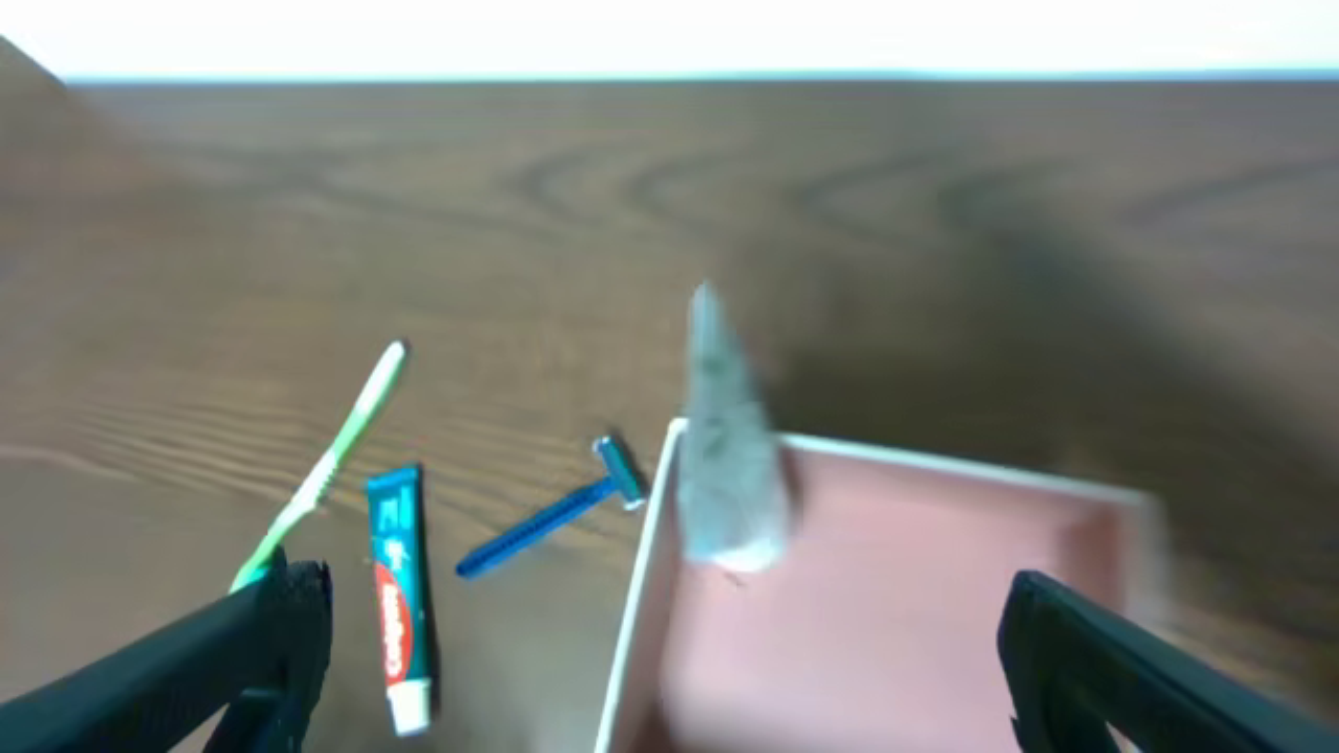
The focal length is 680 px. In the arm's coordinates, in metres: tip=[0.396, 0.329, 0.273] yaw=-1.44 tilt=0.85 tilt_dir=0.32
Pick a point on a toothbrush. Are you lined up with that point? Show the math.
Toothbrush: at (383, 377)
Where the gripper would land if it went straight down: (781, 652)
Offset right in the image ≈ -0.247 m
Offset up in the image ≈ 0.166 m
Image right, in the arm's axes = (cos(yaw), sin(yaw)) = (cos(-1.44), sin(-1.44)) = (0.130, -0.991)
Image up, in the arm's axes = (-sin(yaw), cos(yaw)) = (0.991, 0.130)
Move = offset right · image right + offset up · image up = -0.247 · (0.130, -0.991) + 0.166 · (0.991, 0.130) = (0.132, 0.266) m
Target = tip + move = (0.396, 0.329) + (0.132, 0.266) = (0.528, 0.595) m
Length of the move = √(0.132² + 0.266²) = 0.297 m
Lined up (within 0.02 m)? 0.297 ≥ 0.02, so no
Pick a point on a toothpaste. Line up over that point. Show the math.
Toothpaste: at (392, 490)
Where the gripper would land if it went straight down: (781, 652)
Offset right in the image ≈ -0.227 m
Offset up in the image ≈ 0.090 m
Image right, in the arm's axes = (cos(yaw), sin(yaw)) = (cos(-1.44), sin(-1.44)) = (0.130, -0.991)
Image up, in the arm's axes = (-sin(yaw), cos(yaw)) = (0.991, 0.130)
Move = offset right · image right + offset up · image up = -0.227 · (0.130, -0.991) + 0.090 · (0.991, 0.130) = (0.060, 0.237) m
Target = tip + move = (0.396, 0.329) + (0.060, 0.237) = (0.456, 0.566) m
Length of the move = √(0.060² + 0.237²) = 0.244 m
Already lined up (within 0.02 m)? 0.244 ≥ 0.02, so no
